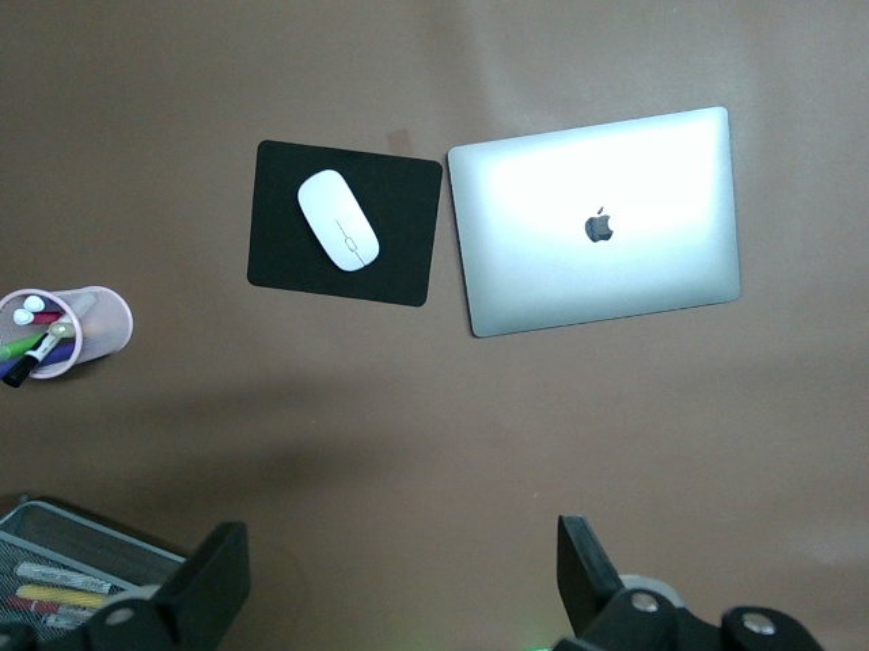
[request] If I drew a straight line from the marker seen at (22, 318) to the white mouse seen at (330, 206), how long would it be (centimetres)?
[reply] Around 30.8 cm, point to point.
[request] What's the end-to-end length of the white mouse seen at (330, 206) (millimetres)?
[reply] I'd put the white mouse seen at (330, 206) at 113 mm.
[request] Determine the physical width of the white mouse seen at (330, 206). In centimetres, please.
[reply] Best guess: 5.6 cm.
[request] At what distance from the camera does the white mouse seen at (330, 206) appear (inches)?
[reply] About 22.5 in from the camera.
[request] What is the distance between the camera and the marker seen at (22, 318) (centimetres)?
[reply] Roughly 48.2 cm from the viewpoint.
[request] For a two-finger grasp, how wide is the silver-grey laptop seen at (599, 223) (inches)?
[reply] 8.2 in, roughly.
